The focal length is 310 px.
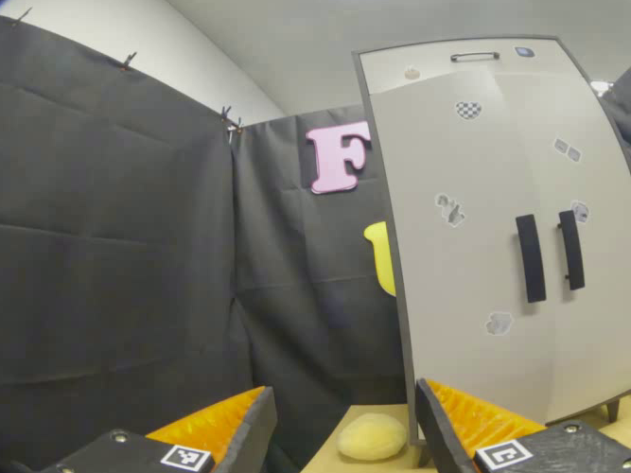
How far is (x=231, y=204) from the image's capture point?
1.307m

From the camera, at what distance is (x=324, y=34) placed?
2.017m

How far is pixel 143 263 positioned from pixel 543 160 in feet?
3.576

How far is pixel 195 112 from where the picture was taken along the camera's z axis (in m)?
1.193

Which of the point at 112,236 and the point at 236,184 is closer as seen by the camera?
the point at 112,236

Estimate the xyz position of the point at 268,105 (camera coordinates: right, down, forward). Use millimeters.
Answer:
(-499, -1481, 2751)

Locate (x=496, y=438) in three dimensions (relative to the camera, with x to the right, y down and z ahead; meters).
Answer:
(0.064, 0.086, 0.073)

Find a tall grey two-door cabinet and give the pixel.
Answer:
[513,239]

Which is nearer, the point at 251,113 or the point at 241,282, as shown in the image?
the point at 241,282

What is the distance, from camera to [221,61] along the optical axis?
207.8cm

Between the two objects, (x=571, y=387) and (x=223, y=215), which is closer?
(x=571, y=387)

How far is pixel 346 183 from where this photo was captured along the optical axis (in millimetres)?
1216

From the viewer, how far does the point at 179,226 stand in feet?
3.279

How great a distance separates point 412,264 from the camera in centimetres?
53.6

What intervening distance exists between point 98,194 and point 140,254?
247 mm

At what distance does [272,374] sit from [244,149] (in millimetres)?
1125

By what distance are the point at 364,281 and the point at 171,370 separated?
0.774 metres

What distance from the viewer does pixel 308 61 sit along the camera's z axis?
7.800 ft
